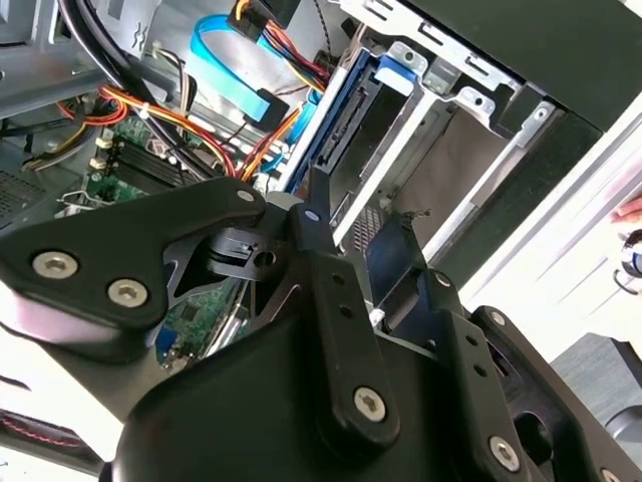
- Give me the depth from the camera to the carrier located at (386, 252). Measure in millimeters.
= 143
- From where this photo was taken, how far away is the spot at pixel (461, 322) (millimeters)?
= 99
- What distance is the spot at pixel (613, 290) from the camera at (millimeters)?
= 402
